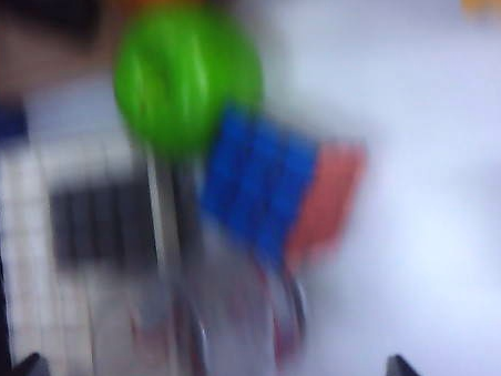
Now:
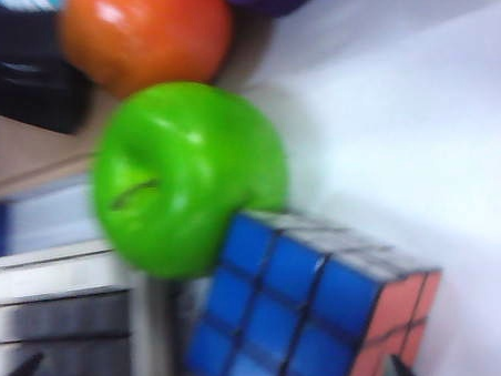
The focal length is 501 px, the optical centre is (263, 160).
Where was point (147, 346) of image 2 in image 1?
[157, 203]
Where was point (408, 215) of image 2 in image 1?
[345, 110]
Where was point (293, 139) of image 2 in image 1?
[265, 53]
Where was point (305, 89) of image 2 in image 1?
[273, 16]
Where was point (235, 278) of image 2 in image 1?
[225, 150]
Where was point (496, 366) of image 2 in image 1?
[393, 206]
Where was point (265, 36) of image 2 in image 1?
out of view
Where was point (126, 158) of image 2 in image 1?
[143, 65]
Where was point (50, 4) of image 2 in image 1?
out of view
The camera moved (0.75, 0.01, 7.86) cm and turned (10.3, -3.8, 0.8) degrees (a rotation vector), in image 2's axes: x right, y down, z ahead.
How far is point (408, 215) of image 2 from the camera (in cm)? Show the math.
Match in image 1: (345, 110)
Lens distortion: small
Without the rotation = (345, 110) rotated by (-10.3, 3.8, -0.8) degrees = (379, 199)
Shift in x = 379 - 408 = -29 px
Pixels from centre = 379 - 263 = 116 px
Depth = (focal length * move right - pixels from centre * move ahead) / shift = (501 * 0.75 - 116 * 7.86) / (-29) = (375.75 - 911.76) / (-29) = -536.01 / (-29) = 18.5 cm
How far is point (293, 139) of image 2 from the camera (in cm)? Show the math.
Match in image 1: (265, 53)
Lens distortion: small
Without the rotation = (265, 53) rotated by (-10.3, 3.8, -0.8) degrees = (297, 144)
Shift in y = 144 - 139 = 5 px, too small to triangulate
Depth by eye ≈ 23.2 cm
